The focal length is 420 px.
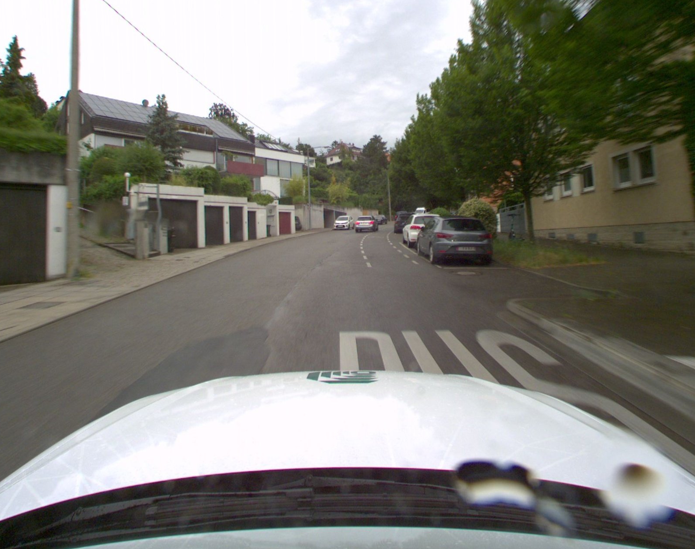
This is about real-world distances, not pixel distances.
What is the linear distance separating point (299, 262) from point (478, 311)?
7.36 metres

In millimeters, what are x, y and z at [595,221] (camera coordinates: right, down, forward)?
(9130, -1999, 15774)

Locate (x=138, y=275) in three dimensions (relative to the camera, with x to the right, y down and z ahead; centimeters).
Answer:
(-550, 0, 1097)

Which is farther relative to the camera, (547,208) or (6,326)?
(547,208)

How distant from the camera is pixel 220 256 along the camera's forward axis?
599 inches

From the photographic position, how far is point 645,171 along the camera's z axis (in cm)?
1489

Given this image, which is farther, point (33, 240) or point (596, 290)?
point (33, 240)

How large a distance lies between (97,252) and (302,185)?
33.7 metres

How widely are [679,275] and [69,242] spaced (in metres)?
13.5

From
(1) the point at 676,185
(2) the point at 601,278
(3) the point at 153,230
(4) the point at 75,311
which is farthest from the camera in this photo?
(3) the point at 153,230

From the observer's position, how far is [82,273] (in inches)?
410

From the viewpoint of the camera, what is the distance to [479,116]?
11.8 metres

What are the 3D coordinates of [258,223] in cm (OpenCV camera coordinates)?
(-676, -383, 3114)

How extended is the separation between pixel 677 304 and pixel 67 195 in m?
12.6

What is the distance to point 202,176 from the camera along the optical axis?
2365 centimetres

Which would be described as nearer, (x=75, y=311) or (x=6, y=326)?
(x=6, y=326)

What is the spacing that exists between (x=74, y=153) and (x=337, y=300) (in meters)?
7.70

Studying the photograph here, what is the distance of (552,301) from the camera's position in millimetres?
6611

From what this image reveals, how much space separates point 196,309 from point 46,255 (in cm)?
577

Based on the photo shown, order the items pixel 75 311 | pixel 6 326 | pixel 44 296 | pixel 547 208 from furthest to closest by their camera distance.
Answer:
1. pixel 547 208
2. pixel 44 296
3. pixel 75 311
4. pixel 6 326

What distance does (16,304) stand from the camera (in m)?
7.23

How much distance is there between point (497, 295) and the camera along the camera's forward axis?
794 cm

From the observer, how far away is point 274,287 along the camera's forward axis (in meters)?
8.92
